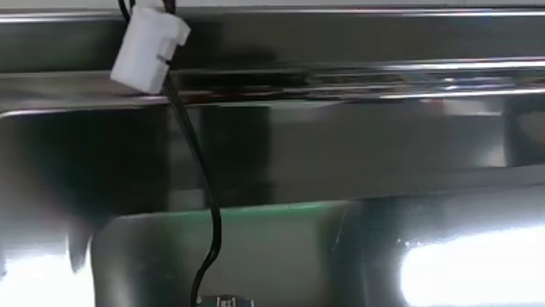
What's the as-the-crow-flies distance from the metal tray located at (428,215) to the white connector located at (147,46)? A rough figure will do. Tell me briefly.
The distance is about 11 cm.
